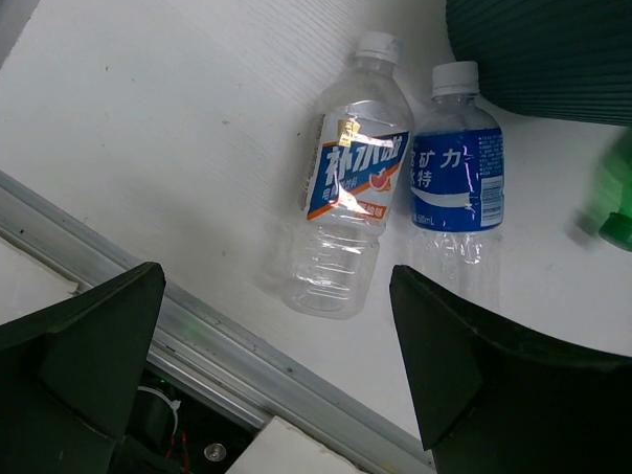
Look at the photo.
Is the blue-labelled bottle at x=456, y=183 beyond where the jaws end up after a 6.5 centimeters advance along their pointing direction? yes
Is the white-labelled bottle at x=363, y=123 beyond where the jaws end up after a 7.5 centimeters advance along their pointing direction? yes
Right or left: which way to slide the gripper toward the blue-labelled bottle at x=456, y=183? I'm going with right.
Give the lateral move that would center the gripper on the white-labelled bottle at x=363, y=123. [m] From here, 0.051 meters right.
